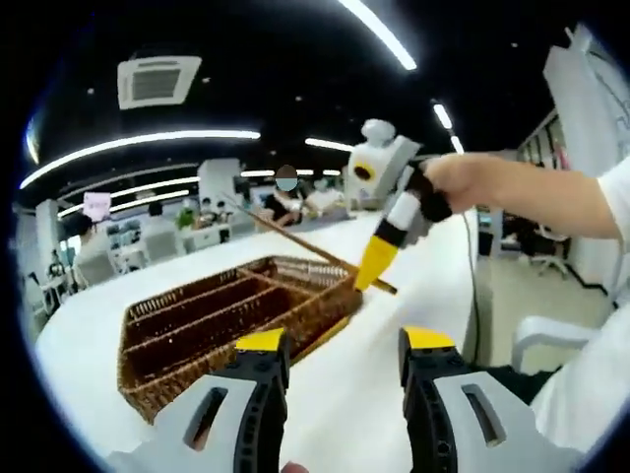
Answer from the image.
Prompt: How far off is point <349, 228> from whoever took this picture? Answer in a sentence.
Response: From the viewpoint of this photo, point <349, 228> is 103.6 cm away.

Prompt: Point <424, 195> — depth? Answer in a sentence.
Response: The camera is separated from point <424, 195> by 19.2 cm.

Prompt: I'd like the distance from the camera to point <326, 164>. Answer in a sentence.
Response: Relative to the camera, point <326, 164> sits at a depth of 415.0 cm.

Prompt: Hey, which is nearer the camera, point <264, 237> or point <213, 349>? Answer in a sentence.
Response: Comparing point <264, 237> with point <213, 349>, the nearer to the camera is point <213, 349>.

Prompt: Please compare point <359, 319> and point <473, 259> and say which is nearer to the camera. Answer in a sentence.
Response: Depth-wise, of point <359, 319> and point <473, 259>, the nearer is point <359, 319>.

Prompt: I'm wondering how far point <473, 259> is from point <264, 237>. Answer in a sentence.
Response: In the real scene, point <264, 237> and point <473, 259> are separated by 97.4 cm, point to point.

